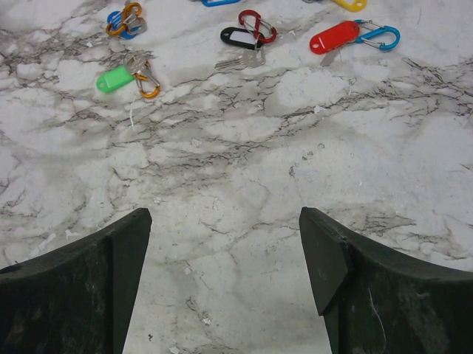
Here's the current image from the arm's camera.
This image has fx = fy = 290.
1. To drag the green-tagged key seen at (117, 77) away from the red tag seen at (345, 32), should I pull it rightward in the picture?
no
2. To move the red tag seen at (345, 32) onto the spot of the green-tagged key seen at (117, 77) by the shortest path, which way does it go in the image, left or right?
left
